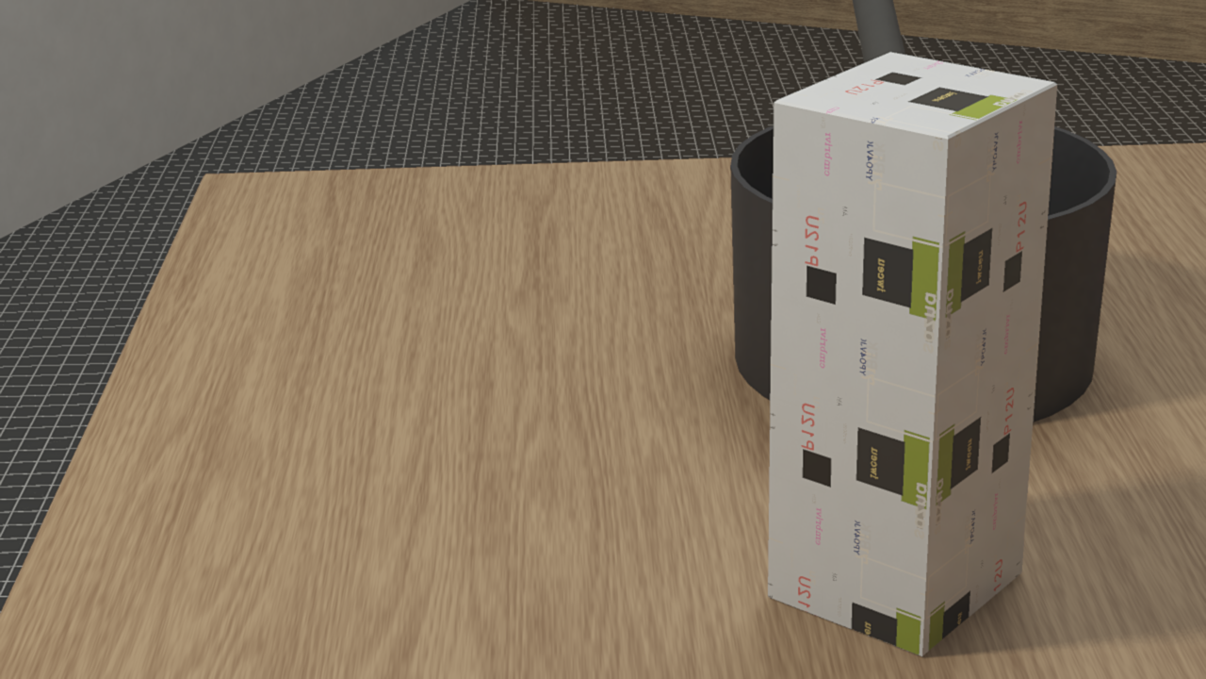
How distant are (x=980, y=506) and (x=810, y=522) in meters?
0.06

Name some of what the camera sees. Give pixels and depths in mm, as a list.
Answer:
- box [904,341]: 655 mm

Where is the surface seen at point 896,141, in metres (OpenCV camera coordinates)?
(0.093, -0.063, 0.631)

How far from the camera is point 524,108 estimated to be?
4101 millimetres

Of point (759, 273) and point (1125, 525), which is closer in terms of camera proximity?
point (1125, 525)

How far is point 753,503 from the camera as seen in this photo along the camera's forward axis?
801 mm

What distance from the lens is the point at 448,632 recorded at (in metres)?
0.72

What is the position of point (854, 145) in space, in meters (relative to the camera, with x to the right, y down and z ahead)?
(0.081, -0.063, 0.642)

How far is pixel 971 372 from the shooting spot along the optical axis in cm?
67.2

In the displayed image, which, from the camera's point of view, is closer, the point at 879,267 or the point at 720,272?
the point at 879,267

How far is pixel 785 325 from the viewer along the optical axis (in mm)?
686

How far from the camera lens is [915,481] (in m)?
0.67

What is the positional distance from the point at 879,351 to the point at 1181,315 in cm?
35.5

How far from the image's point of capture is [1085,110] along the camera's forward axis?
4.00 metres

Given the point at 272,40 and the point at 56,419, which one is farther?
the point at 272,40

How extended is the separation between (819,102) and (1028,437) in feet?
0.51

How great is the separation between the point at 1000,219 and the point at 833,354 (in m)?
0.07

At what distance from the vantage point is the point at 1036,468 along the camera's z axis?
2.701 feet
